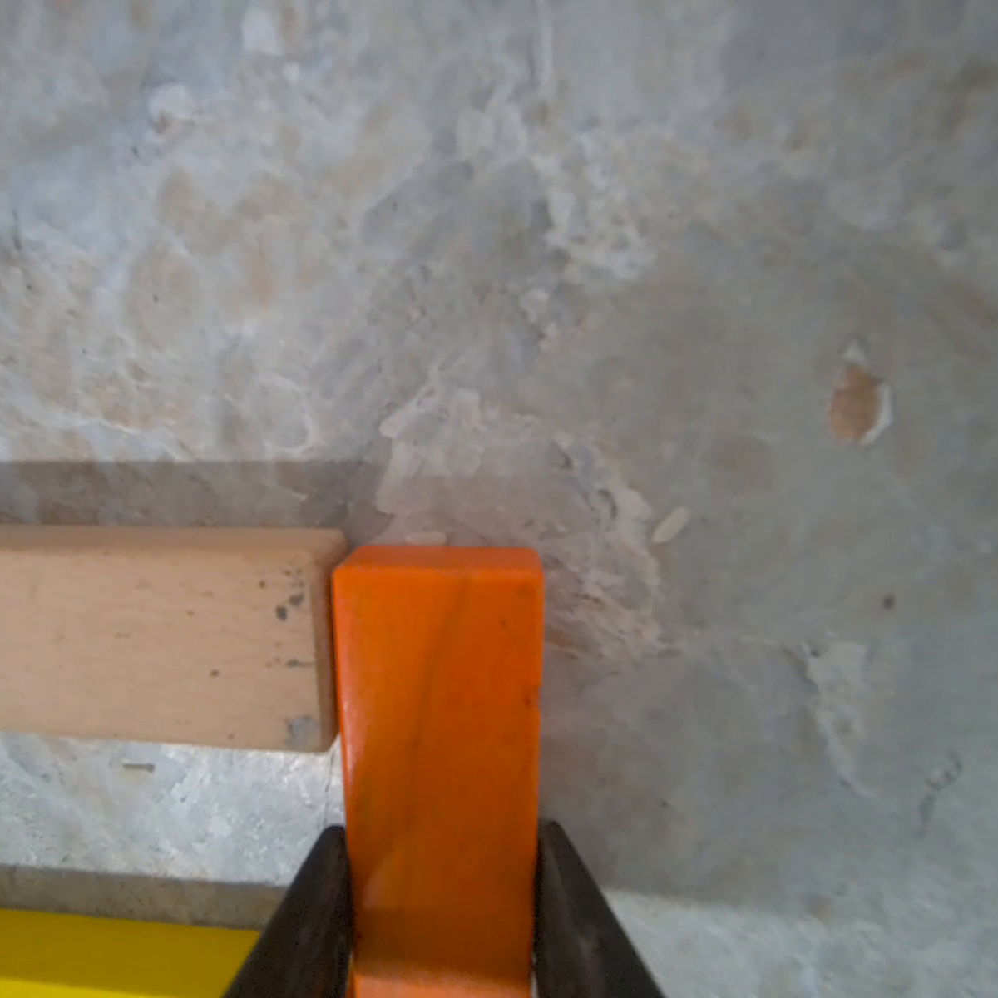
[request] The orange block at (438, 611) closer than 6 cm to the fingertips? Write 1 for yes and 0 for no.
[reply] 1
